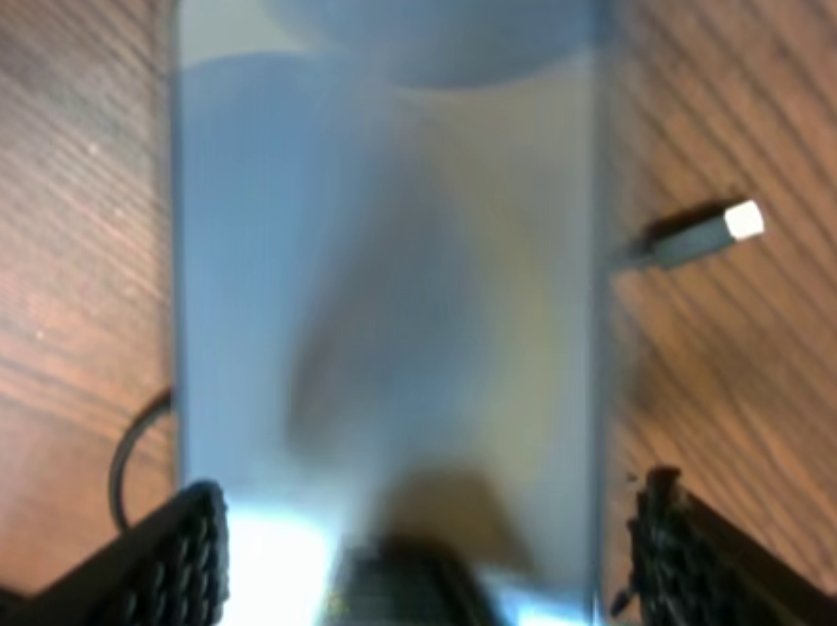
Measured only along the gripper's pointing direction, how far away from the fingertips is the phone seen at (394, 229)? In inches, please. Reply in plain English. Depth-wise, along the approach, the phone seen at (394, 229) lies in front of the fingers by 3.5 in.
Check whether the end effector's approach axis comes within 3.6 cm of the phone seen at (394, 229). yes
